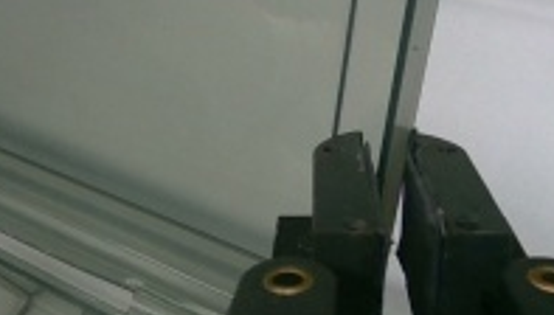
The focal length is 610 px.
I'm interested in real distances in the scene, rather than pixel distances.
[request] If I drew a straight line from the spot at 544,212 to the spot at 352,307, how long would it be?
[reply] 0.104 m
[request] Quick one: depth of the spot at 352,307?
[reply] 0.077 m
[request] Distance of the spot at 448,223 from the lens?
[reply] 0.076 m
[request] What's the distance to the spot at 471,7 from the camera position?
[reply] 0.205 m
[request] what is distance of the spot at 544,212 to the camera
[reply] 0.160 m
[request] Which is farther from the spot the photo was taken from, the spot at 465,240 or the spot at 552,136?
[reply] The spot at 552,136
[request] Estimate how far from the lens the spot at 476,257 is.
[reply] 0.073 m
